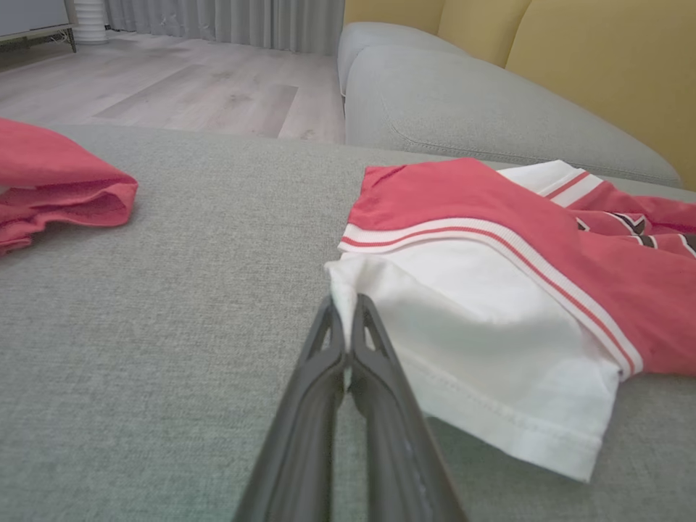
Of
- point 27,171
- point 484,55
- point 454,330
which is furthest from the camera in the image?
point 484,55

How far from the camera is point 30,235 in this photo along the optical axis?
187mm

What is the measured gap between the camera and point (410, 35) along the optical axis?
1.75 meters

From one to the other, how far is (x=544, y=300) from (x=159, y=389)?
155 millimetres

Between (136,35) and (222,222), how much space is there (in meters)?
3.62

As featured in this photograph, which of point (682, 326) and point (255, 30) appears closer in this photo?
point (682, 326)

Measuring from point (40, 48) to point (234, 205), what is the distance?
300.7 centimetres

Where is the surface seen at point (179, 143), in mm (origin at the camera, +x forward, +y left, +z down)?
(324, 153, -107)

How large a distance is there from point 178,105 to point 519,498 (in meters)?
1.85

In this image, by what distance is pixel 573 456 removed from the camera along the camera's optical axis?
12.0 centimetres

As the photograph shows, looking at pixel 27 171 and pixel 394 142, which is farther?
pixel 394 142

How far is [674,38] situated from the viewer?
70.5 centimetres

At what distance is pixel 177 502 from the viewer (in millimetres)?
105

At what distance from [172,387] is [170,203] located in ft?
0.45

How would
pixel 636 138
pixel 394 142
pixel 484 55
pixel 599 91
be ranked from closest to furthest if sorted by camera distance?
pixel 394 142 → pixel 636 138 → pixel 599 91 → pixel 484 55

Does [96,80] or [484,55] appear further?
[96,80]

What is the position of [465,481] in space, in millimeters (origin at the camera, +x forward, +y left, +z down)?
(119, -41, 77)

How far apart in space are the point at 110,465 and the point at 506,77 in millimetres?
1186

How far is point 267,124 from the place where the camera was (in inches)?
60.69

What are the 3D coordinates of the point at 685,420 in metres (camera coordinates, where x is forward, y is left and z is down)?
(0.144, -0.146, 0.069)

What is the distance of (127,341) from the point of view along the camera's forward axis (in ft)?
0.47

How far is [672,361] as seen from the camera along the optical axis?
155mm

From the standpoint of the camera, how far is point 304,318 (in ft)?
0.54
